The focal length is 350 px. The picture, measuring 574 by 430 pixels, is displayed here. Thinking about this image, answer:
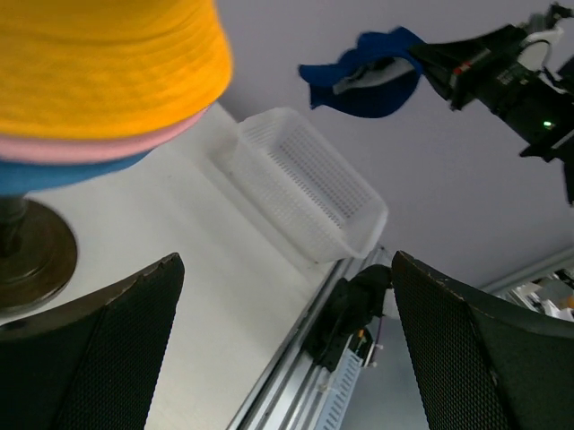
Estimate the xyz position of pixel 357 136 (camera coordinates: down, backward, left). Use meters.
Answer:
(-0.188, -0.810, -0.156)

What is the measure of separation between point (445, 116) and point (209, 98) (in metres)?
0.621

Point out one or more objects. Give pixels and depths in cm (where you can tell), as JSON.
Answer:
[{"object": "pink hat", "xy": [82, 149], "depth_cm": 17.6}, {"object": "white basket", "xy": [305, 192]}, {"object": "light blue hat", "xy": [54, 175], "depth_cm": 18.0}]

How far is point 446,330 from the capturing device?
9.7 cm

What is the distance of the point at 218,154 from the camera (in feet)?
2.411

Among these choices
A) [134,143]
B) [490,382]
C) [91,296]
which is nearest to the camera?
[490,382]

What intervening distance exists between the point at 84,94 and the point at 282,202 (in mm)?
529

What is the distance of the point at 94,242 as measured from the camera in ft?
1.576

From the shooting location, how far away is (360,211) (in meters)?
0.843

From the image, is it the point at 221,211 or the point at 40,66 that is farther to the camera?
the point at 221,211

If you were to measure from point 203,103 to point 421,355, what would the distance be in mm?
182

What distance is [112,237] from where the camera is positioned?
49.9 centimetres

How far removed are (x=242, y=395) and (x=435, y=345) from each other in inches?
17.44

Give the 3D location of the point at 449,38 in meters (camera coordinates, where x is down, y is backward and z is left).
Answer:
(-0.331, -0.642, -0.295)

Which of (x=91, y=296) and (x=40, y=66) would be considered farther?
(x=40, y=66)

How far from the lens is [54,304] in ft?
1.351

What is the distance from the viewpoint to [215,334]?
50.8 cm

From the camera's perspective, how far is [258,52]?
820mm
